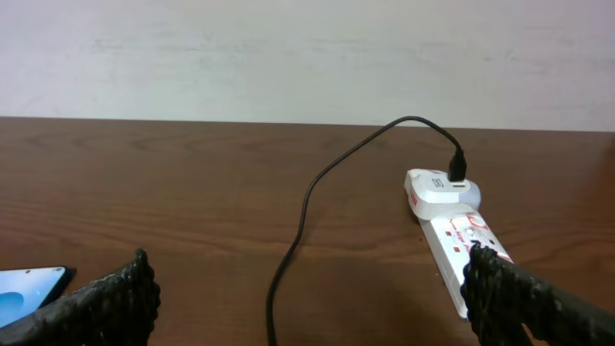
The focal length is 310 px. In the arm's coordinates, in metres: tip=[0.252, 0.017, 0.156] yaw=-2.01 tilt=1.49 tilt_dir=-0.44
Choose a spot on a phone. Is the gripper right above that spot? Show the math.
Phone: pixel (33, 286)
Going straight down, the gripper lands: below the picture
Error right in the picture ≈ -0.250 m
Error up in the picture ≈ 0.129 m
Picture right, in the arm's axes = (cos(yaw), sin(yaw)) = (cos(-2.01), sin(-2.01)) = (-0.425, -0.905)
Picture up, in the arm's axes = (-sin(yaw), cos(yaw)) = (0.905, -0.425)
Move = error right * picture right + error up * picture up = -0.250 * (-0.425, -0.905) + 0.129 * (0.905, -0.425) = (0.223, 0.171) m
Target = tip + move = (0.252, 0.017) + (0.223, 0.171) = (0.475, 0.188) m
Distance to move = sqrt(0.223^2 + 0.171^2) = 0.281 m
Lined up (within 0.02 m)? 0.281 >= 0.02, so no
